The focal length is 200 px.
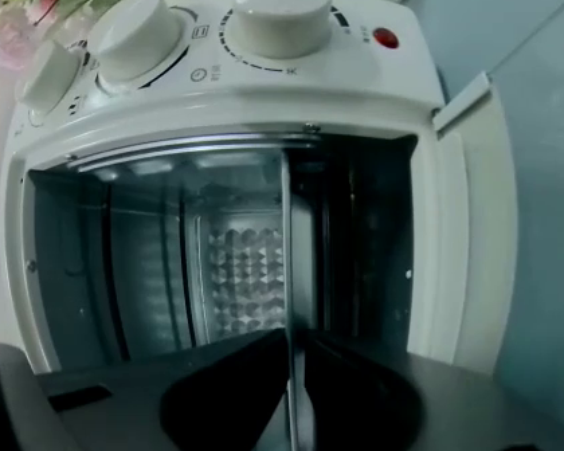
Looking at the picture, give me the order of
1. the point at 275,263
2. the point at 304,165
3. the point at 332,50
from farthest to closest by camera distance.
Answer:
1. the point at 275,263
2. the point at 304,165
3. the point at 332,50

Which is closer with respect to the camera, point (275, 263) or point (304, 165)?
point (304, 165)

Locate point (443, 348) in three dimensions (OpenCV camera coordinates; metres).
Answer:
(0.068, 0.052, 0.062)

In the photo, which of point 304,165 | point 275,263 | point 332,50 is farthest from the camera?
point 275,263

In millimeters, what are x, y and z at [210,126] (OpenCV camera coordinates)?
(-28, -38, 73)

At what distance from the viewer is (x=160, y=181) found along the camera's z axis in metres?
0.143

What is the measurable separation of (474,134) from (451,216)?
32 millimetres

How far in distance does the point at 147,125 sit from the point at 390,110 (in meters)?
0.095

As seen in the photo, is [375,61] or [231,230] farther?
[231,230]

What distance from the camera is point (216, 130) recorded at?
77 mm

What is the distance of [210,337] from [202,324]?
3.2 cm

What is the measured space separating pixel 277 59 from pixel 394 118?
5.0cm

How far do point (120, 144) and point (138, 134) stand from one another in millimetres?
15

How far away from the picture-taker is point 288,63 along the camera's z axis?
64 mm

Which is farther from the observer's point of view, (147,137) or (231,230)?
(231,230)

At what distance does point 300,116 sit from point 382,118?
0.107 ft

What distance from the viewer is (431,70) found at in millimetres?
63

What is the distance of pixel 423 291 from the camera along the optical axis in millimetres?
72

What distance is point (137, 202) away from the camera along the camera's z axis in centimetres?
17.2

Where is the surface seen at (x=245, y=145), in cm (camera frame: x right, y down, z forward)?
(-1.7, -3.7, 9.1)

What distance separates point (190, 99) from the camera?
0.216ft

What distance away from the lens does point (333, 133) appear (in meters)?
0.080

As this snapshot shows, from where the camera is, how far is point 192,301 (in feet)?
0.942
